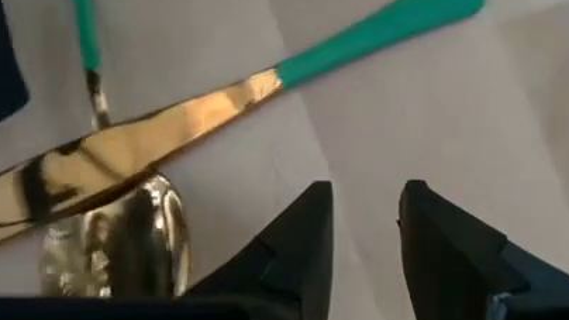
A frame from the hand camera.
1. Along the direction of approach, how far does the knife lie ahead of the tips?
3.1 cm
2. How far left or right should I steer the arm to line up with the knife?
8.9 cm left
